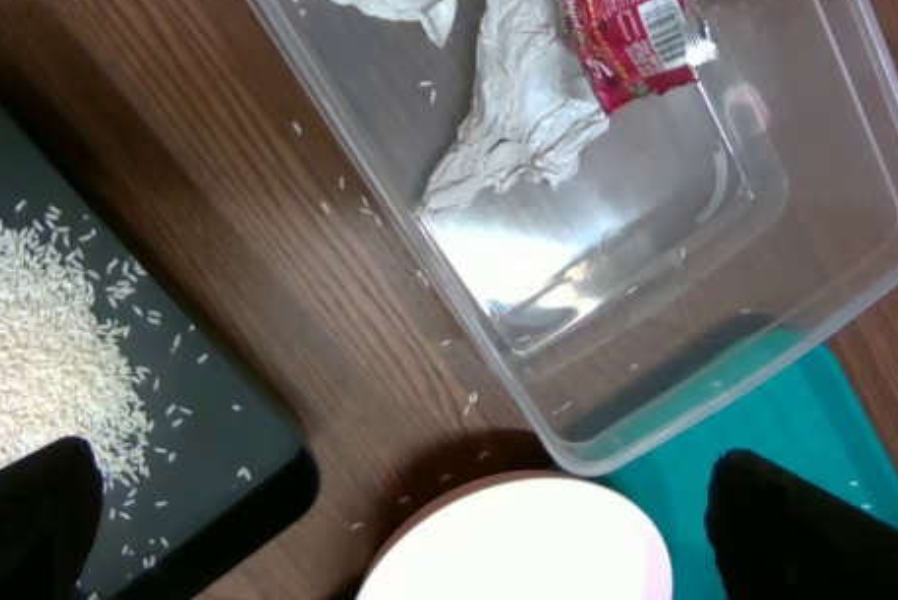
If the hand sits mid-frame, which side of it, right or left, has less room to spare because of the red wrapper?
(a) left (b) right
b
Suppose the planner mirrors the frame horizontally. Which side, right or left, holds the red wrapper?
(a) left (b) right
a
